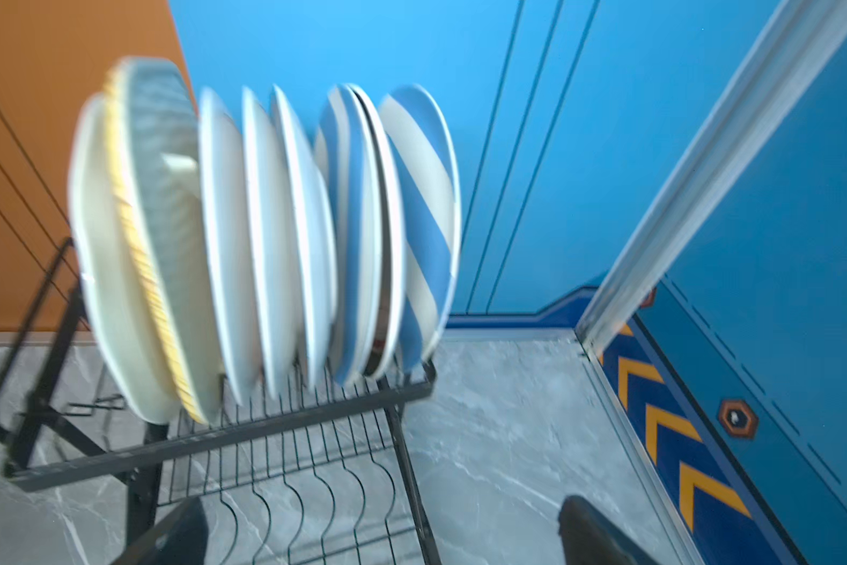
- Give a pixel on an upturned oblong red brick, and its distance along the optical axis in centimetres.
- can't see any upturned oblong red brick
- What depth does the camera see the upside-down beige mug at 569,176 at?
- can't see any upside-down beige mug
